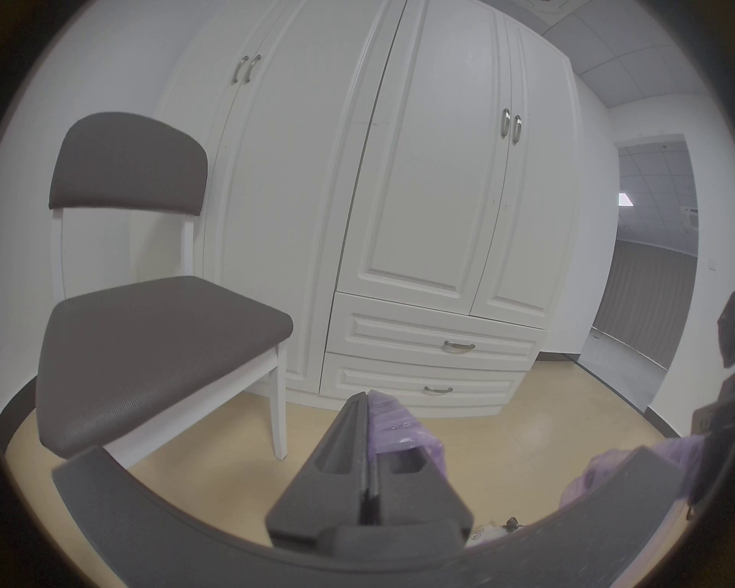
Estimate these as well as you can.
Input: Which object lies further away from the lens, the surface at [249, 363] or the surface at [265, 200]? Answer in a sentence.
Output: Out of the surface at [249, 363] and the surface at [265, 200], the one further from the camera is the surface at [265, 200].
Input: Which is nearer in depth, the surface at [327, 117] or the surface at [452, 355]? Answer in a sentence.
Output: Checking the surface at [327, 117] against the surface at [452, 355], the one with less depth is the surface at [327, 117].
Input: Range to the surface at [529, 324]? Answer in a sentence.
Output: Looking through the camera, the surface at [529, 324] is about 58.0 centimetres away.
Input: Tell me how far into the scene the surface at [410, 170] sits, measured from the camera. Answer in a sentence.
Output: Relative to the camera, the surface at [410, 170] sits at a depth of 43.8 centimetres.
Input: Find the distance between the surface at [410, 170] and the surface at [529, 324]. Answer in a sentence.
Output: The surface at [529, 324] lies at a distance from the surface at [410, 170] of about 64.5 centimetres.
